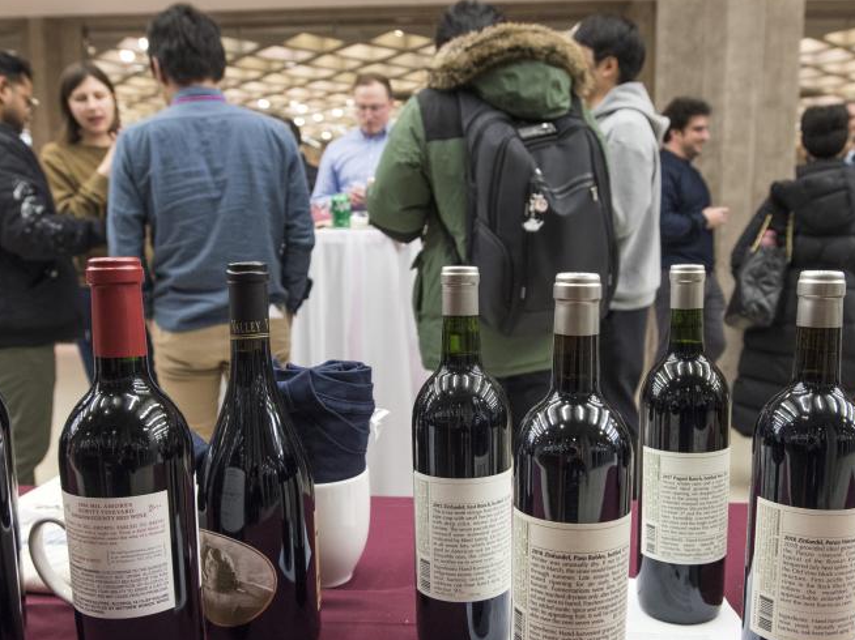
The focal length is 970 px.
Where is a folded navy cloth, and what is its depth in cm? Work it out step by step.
Position in the image: (330, 414)
Edge pixels: (319, 365), (345, 478)
Apparent span = √((345 - 319)² + (478 - 365)²) = 116 px
Real span ≈ 10.1 cm
Depth = focal length · real span / apparent span = 970 · 10.1 / 116 = 84.5 cm
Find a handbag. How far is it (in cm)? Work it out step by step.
Position in the image: (760, 281)
Edge pixels: (743, 328), (790, 213)
Apparent span = √((790 - 743)² + (328 - 213)²) = 124 px
Real span ≈ 30.3 cm
Depth = focal length · real span / apparent span = 970 · 30.3 / 124 = 237.0 cm
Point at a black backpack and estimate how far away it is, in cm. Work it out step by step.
Position in the image: (527, 204)
Edge pixels: (467, 92), (551, 329)
Apparent span = √((551 - 467)² + (329 - 92)²) = 251 px
Real span ≈ 41.5 cm
Depth = focal length · real span / apparent span = 970 · 41.5 / 251 = 160.4 cm
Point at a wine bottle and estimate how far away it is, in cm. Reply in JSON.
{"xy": [573, 541], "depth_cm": 63.1}
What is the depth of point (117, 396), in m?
0.64
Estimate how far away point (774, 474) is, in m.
0.67
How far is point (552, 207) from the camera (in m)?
1.58
